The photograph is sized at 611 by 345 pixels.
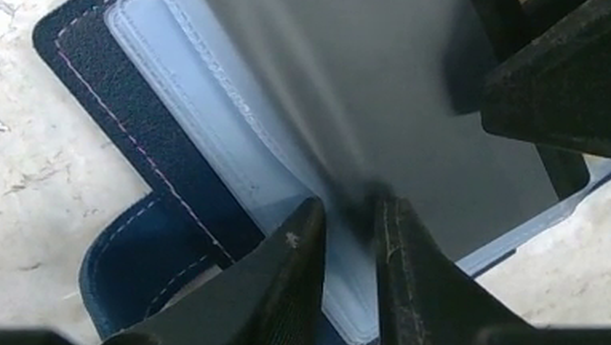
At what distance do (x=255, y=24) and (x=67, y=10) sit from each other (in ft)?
0.114

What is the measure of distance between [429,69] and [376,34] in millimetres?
14

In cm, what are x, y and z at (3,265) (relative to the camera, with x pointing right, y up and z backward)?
(-6.1, -1.9, -15.2)

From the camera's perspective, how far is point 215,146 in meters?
0.142

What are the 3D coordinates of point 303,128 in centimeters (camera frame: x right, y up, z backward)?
(0.0, 0.9, -14.3)

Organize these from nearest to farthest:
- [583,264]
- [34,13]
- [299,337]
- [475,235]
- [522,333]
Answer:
[522,333] < [299,337] < [34,13] < [475,235] < [583,264]

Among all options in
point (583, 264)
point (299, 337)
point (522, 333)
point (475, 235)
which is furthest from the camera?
point (583, 264)

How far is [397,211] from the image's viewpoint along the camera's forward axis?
5.13 inches

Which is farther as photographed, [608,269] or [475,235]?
[608,269]

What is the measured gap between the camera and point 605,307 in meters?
0.183

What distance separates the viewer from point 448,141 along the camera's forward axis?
147 millimetres

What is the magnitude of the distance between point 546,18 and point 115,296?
10.6cm

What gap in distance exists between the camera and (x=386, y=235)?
11.9cm

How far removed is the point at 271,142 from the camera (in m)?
0.143

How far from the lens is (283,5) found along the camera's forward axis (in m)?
0.134

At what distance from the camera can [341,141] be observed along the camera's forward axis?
5.68 inches

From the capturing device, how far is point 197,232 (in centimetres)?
14.9

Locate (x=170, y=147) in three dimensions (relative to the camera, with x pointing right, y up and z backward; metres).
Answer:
(-0.026, 0.005, -0.141)

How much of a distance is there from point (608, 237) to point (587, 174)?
2.9 cm

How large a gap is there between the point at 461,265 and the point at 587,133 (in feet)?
0.163

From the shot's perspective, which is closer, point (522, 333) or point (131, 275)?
point (522, 333)

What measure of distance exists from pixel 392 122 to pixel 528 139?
0.096 ft

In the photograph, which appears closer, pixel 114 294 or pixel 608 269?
pixel 114 294
